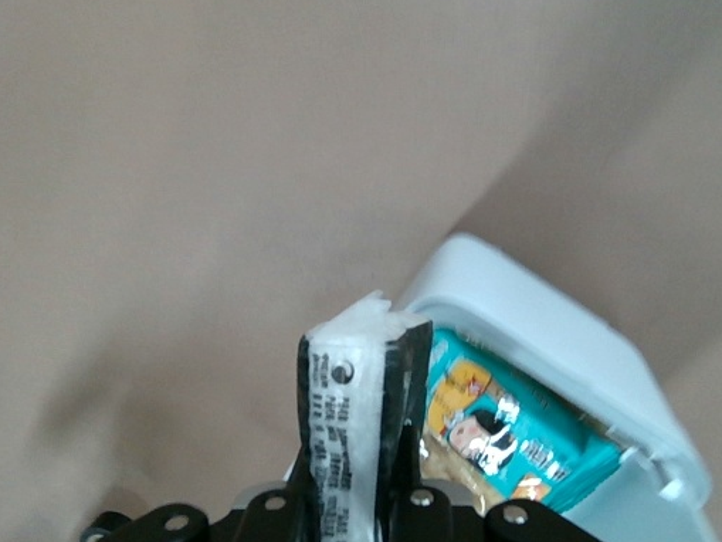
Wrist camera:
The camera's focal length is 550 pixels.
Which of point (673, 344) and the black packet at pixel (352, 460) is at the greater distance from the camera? point (673, 344)
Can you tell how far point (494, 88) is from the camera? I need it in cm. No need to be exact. 29
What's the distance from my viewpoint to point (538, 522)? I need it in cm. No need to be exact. 11
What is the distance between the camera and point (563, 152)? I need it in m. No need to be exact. 0.29
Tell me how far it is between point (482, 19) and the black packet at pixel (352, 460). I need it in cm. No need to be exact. 24
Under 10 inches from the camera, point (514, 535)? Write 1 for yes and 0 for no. 1
